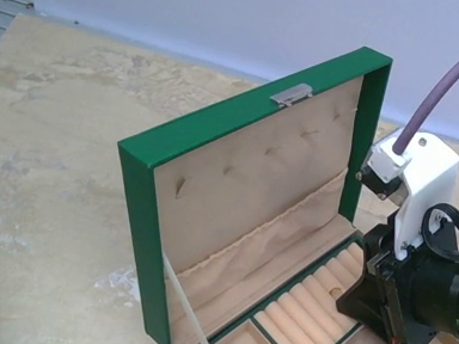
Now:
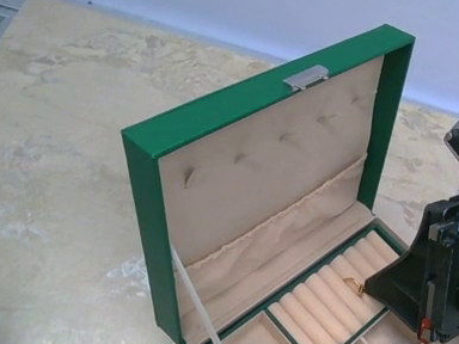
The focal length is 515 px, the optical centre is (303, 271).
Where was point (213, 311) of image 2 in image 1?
[202, 318]
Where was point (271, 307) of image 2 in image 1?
[257, 315]
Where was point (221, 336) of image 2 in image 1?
[210, 342]
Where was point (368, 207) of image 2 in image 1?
[349, 220]
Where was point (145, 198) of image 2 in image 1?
[139, 207]
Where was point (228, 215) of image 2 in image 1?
[217, 225]
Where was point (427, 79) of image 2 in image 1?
[403, 99]
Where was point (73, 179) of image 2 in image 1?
[61, 193]
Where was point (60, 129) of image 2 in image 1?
[48, 144]
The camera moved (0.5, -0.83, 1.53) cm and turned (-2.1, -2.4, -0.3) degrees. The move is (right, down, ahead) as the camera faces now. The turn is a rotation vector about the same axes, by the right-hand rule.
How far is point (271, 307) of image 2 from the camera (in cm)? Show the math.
Match in image 1: (257, 315)
Lens distortion: small
Without the rotation = (257, 315) rotated by (2.1, 2.4, 0.3) degrees = (279, 296)
Disparity in y = 296 - 307 = -11 px
Pixels from centre = 296 - 271 = 25 px
Depth = (focal length × move down - pixels from centre × move ahead) / disparity = (515 × (-0.83) - 25 × 1.53) / (-11) = (-427.45 - 38.25) / (-11) = -465.7 / (-11) = 42.3 cm
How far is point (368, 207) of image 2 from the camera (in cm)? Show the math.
Match in image 1: (349, 220)
Lens distortion: small
Without the rotation = (349, 220) rotated by (2.1, 2.4, 0.3) degrees = (371, 201)
Disparity in y = 201 - 207 = -6 px, too small to triangulate
Estimated depth ≈ 49.4 cm
